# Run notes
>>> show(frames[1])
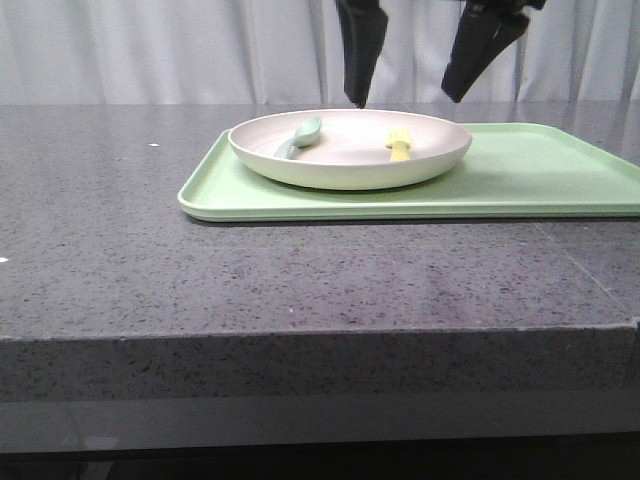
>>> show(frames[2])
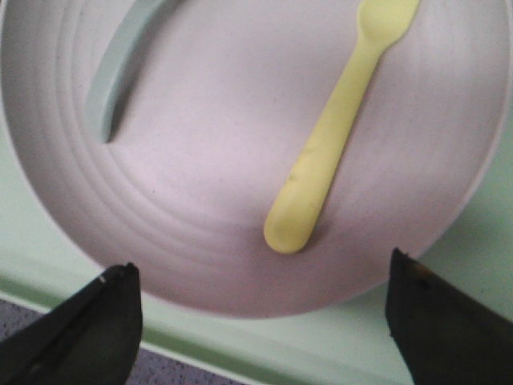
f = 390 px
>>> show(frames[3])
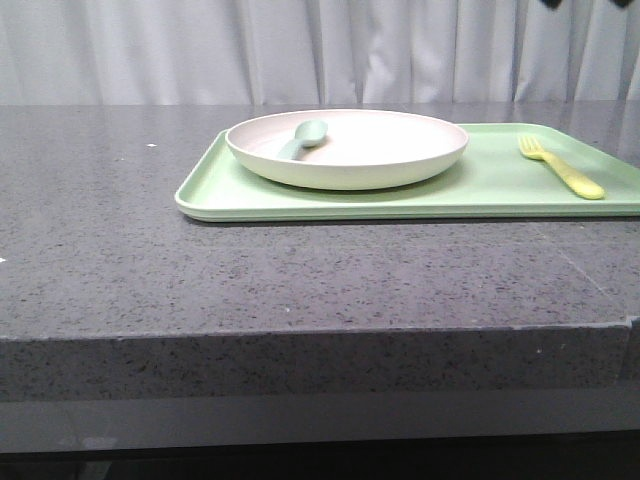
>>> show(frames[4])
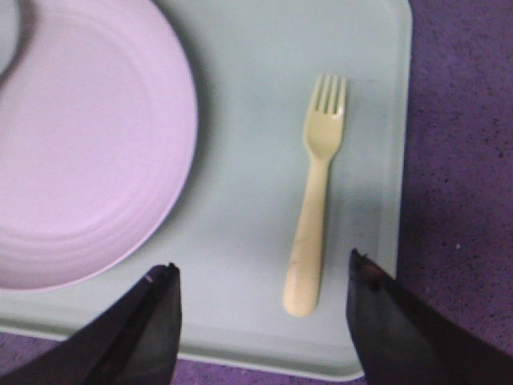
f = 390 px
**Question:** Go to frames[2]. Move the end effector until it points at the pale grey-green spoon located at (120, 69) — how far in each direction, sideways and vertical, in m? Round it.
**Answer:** 0.07 meters left, 0.05 meters up.

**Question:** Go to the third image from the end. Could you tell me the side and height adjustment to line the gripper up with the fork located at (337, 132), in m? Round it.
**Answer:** 0.04 meters right, 0.03 meters up.

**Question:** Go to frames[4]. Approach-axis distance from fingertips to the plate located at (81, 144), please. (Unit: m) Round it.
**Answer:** 0.18 meters.

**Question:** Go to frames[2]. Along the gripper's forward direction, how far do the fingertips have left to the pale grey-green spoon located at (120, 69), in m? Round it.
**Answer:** 0.11 meters.

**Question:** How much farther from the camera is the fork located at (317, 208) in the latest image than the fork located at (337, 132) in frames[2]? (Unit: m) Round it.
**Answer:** 0.08 meters.

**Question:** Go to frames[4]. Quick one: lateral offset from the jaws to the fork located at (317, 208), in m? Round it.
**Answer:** 0.04 meters right.

